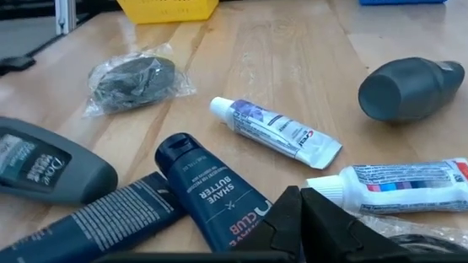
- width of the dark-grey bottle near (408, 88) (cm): 4
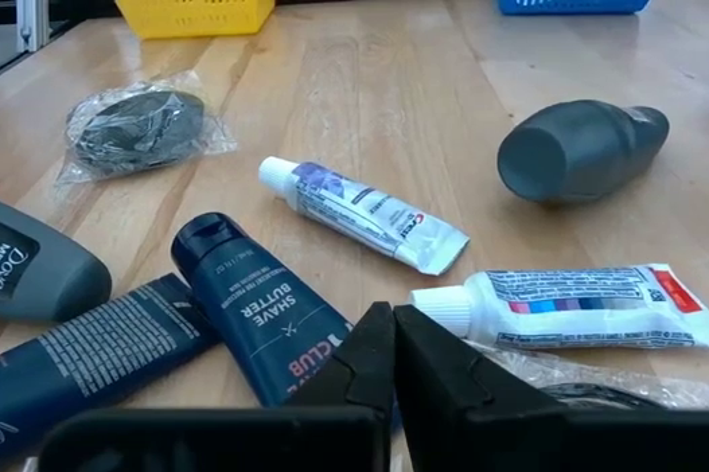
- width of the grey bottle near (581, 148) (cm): 4
